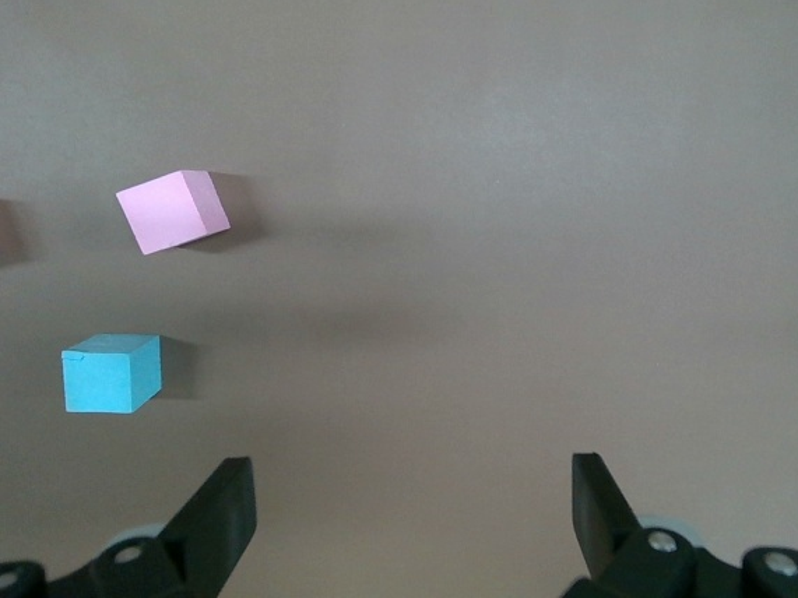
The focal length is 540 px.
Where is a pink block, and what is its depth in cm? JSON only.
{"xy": [172, 210], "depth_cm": 47.1}
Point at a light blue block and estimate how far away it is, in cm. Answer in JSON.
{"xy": [109, 370], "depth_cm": 49.4}
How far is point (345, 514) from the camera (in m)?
0.587
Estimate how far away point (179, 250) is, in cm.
53.7
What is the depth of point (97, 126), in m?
0.515
